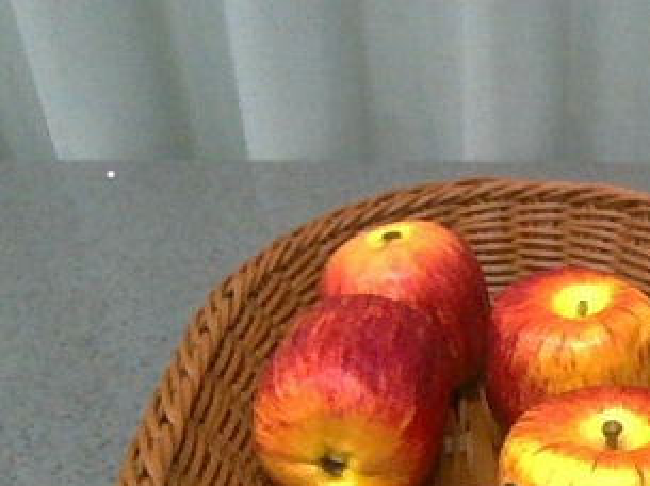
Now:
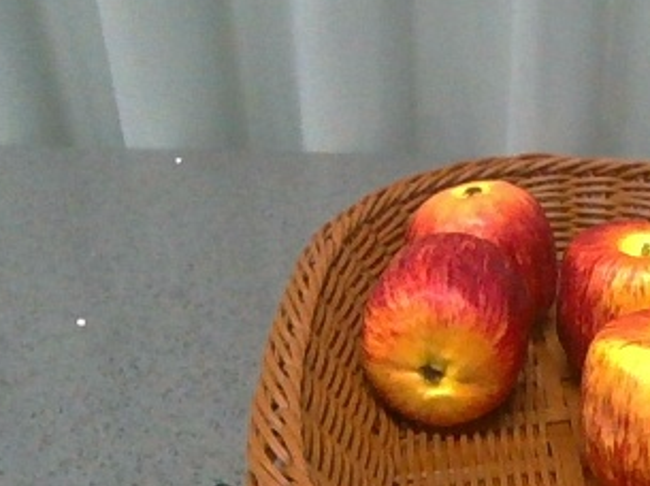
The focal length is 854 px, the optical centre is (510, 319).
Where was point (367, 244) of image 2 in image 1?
[277, 295]
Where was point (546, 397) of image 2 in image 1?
[475, 471]
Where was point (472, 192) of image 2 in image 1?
[389, 239]
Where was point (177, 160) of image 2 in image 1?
[109, 174]
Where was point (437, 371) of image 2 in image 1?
[338, 463]
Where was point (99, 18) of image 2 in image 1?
[17, 22]
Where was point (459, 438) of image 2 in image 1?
out of view
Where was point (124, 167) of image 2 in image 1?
[52, 184]
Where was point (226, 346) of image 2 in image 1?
[131, 407]
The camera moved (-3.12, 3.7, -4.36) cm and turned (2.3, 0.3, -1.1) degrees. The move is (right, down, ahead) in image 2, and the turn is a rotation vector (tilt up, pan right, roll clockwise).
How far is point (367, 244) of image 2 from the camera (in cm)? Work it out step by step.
Same point in image 1: (277, 295)
Lens distortion: small
Corrected for the turn = (277, 295) rotated by (-2.3, -0.3, 1.1) degrees = (272, 325)
Parallax in x = 272 - 367 = -95 px
Pixels from centre = 272 - 510 = -238 px
Depth = (focal length * move right - pixels from centre * move ahead) / parallax = (854 * (-3.12) - (-238) * (-4.36)) / (-95) = (-2664.48 - 1037.68) / (-95) = -3702.16 / (-95) = 39.0 cm
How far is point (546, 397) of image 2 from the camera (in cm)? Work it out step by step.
Same point in image 1: (475, 471)
Lens distortion: small
Corrected for the turn = (475, 471) rotated by (-2.3, -0.3, 1.1) degrees = (467, 506)
Parallax in y = 506 - 397 = 109 px
Pixels from centre = 506 - 319 = 187 px
Depth = (focal length * move down - pixels from centre * move ahead) / parallax = (854 * 3.7 - 187 * (-4.36)) / 109 = (3159.8 - (-815.32)) / 109 = 3975.12 / 109 = 36.5 cm
